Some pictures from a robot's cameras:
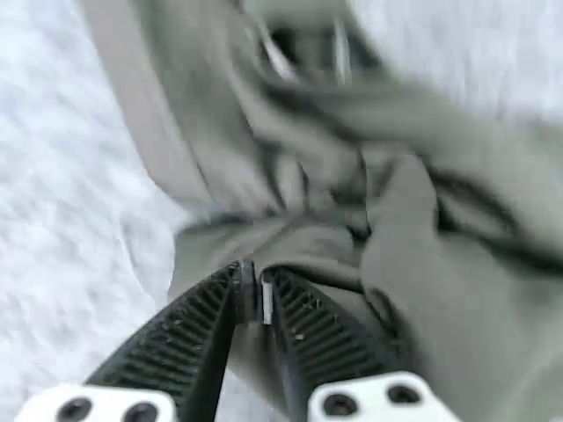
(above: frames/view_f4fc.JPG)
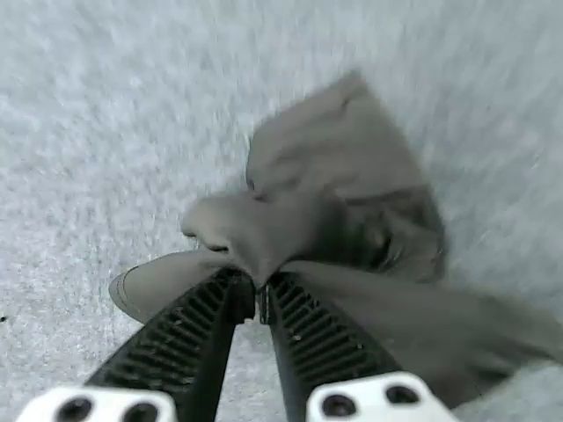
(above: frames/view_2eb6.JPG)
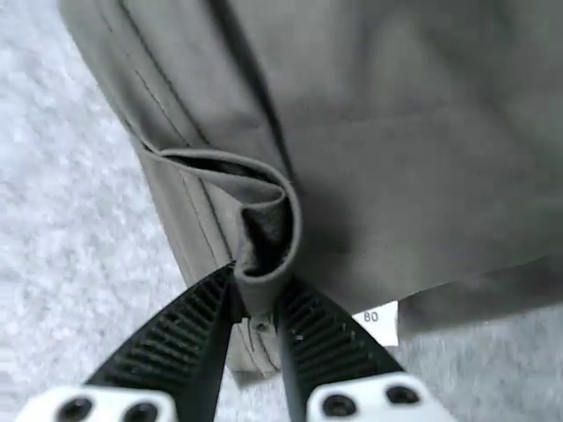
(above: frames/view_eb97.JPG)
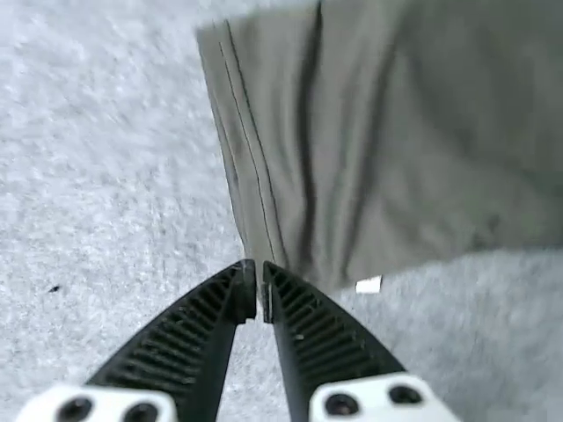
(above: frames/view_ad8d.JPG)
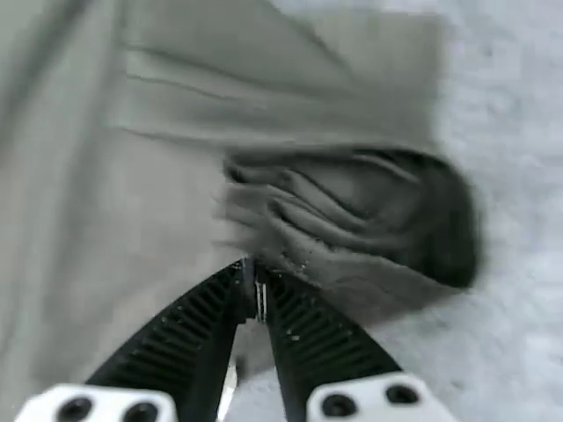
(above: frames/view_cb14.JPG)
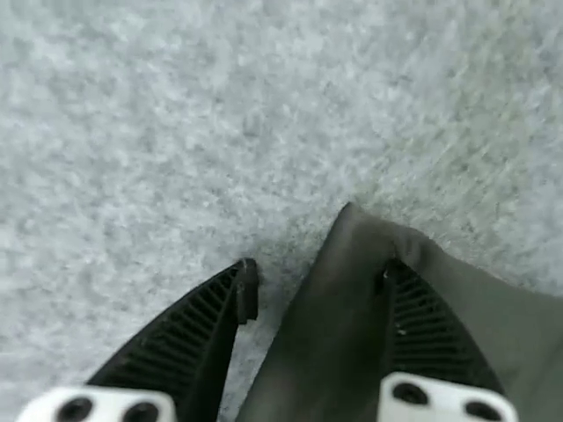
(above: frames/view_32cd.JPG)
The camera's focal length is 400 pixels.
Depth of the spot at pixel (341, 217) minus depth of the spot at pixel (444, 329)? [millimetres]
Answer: ~25 millimeters.
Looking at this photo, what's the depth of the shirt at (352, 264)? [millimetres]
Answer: ~120 millimeters.
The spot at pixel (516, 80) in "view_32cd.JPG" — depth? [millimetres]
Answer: ~108 millimeters.
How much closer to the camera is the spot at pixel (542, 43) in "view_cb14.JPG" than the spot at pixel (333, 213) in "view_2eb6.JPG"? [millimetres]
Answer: 105 millimeters.
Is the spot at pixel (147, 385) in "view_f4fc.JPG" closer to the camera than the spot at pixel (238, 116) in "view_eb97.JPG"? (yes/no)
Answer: Yes.
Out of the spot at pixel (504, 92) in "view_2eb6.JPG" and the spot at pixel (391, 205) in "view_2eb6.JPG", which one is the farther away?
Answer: The spot at pixel (504, 92) in "view_2eb6.JPG".
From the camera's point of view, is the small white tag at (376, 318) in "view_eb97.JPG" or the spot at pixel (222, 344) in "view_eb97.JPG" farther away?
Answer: The small white tag at (376, 318) in "view_eb97.JPG".
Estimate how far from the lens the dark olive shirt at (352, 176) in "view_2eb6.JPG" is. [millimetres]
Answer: ~250 millimeters.
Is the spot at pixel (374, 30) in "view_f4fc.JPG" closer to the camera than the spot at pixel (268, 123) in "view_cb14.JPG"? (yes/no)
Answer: No.
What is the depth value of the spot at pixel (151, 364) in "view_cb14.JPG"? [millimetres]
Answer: ~84 millimeters.
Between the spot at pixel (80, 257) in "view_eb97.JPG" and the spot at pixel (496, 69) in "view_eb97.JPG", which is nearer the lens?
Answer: The spot at pixel (496, 69) in "view_eb97.JPG".
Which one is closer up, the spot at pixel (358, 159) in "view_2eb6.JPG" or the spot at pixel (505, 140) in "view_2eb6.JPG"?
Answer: The spot at pixel (358, 159) in "view_2eb6.JPG".
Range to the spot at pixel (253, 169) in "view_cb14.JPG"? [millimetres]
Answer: ~143 millimeters.
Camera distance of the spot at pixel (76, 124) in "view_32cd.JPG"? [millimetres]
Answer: ~99 millimeters.
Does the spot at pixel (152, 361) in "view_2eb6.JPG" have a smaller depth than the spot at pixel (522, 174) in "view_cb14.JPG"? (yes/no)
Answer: Yes.
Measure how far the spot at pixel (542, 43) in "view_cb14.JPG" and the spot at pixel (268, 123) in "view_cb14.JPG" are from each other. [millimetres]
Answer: ~97 millimeters.
